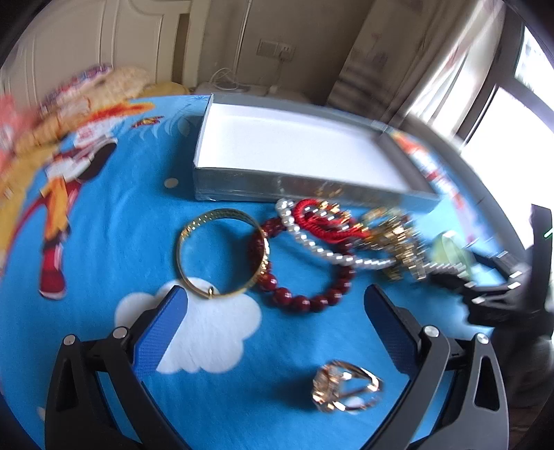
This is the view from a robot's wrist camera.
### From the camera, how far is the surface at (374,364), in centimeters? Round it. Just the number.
11

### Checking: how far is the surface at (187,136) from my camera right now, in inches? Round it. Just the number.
8

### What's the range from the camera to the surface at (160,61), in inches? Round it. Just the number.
25

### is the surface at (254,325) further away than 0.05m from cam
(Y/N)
Y

